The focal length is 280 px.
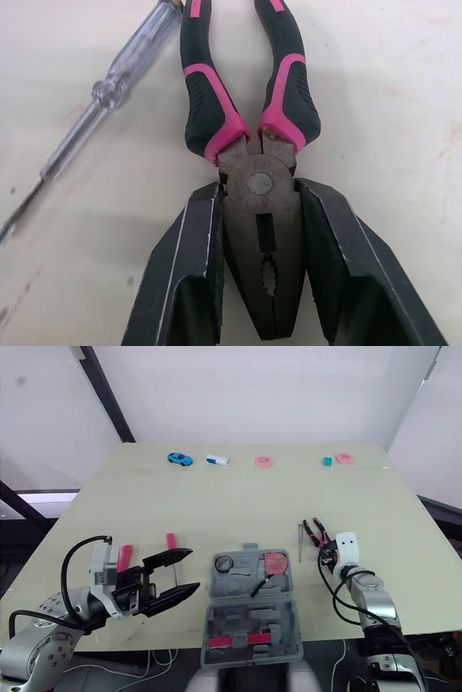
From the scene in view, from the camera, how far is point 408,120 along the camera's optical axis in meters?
0.113

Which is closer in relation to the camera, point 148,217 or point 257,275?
point 257,275

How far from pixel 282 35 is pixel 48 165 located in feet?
0.344

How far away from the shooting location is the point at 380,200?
102 mm

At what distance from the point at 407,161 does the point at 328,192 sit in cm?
5.0

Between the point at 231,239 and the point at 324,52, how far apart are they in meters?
0.098

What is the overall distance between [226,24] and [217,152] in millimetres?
78

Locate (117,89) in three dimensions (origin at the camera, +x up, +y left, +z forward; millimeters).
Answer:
(34, 47, 115)

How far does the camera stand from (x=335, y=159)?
0.109m

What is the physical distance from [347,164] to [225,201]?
53mm

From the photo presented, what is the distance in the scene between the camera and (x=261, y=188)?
0.286ft

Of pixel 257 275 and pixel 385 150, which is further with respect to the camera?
pixel 385 150

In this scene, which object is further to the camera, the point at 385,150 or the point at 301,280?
the point at 385,150

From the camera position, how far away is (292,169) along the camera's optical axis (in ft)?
0.303

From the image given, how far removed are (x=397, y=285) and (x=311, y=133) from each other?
0.054 meters

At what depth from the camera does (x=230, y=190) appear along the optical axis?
0.087m

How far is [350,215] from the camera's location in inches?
2.68

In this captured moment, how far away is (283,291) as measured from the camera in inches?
3.07

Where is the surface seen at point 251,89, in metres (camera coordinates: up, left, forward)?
(0.037, -0.008, 0.125)

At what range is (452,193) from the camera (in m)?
0.101

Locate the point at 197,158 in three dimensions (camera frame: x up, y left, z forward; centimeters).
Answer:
(0.6, 1.5, 11.3)
